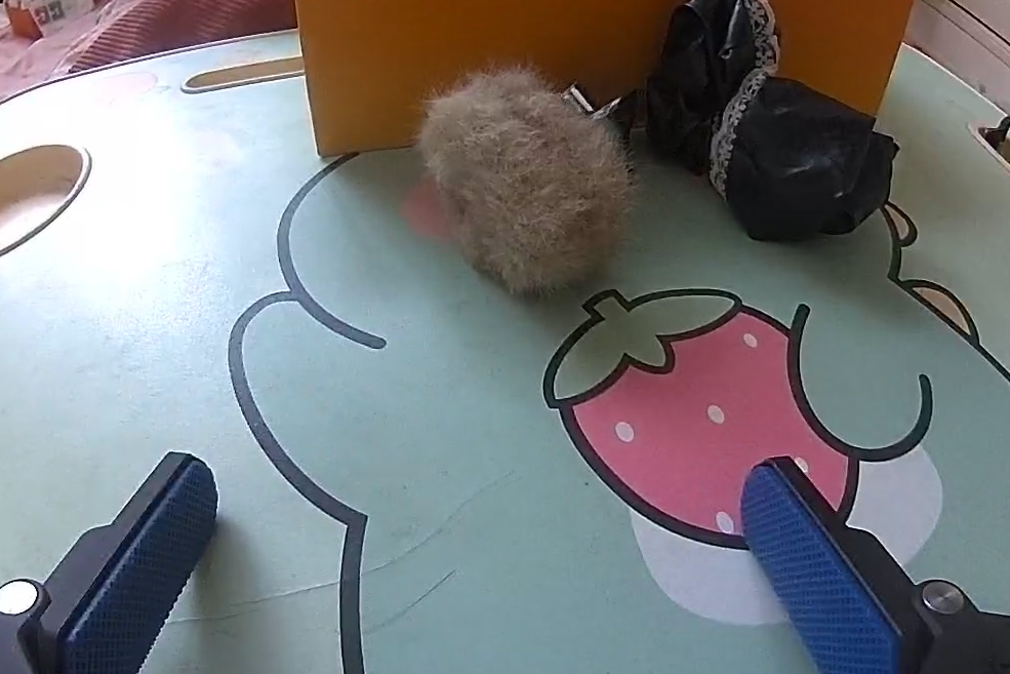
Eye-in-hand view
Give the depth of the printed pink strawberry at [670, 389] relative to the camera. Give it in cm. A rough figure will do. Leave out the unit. 14
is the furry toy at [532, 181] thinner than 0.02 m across no
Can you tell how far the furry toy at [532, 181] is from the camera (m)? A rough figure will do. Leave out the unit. 0.14
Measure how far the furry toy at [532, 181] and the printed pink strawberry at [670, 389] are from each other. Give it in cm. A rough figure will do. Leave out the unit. 6
